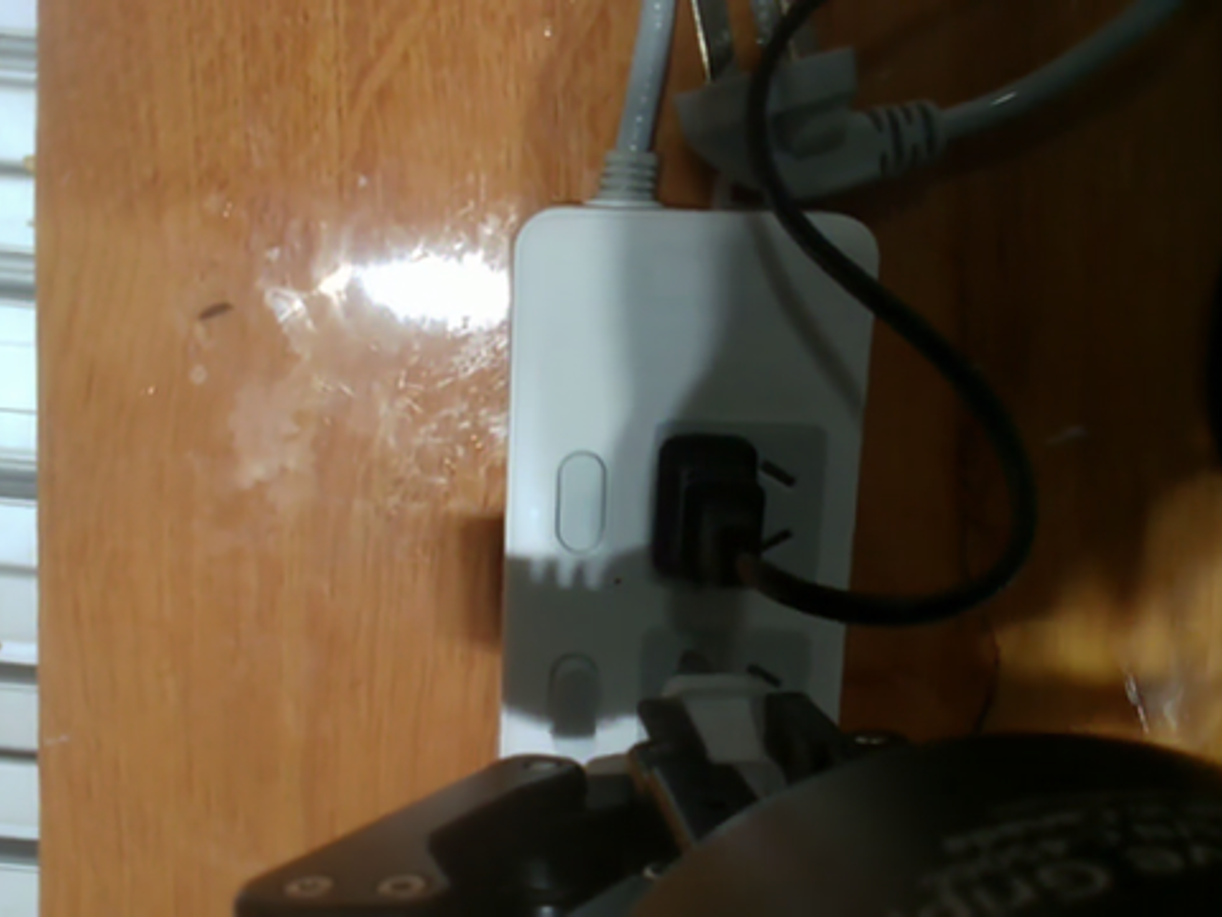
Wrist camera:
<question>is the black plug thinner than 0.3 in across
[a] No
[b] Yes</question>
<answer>a</answer>
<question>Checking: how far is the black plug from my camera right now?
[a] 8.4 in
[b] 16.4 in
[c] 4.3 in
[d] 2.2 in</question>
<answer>a</answer>
